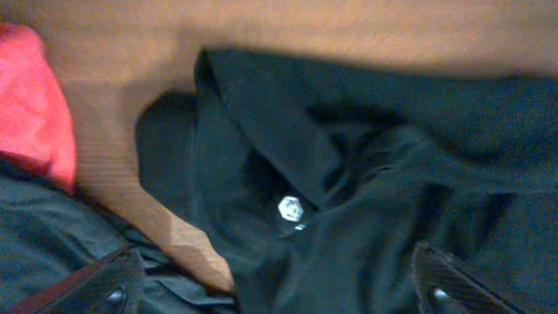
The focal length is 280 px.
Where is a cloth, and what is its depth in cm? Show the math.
Position in the image: (37, 143)
Endpoints: (37, 36), (37, 173)
Apparent size = 173 - 36 = 137 px
Physical size ≈ 11.8 cm
Depth = focal length · physical size / apparent size = 280 · 11.8 / 137 = 24.1 cm
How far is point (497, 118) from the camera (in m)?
0.279
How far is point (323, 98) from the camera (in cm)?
26.8
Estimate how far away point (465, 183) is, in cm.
28.3
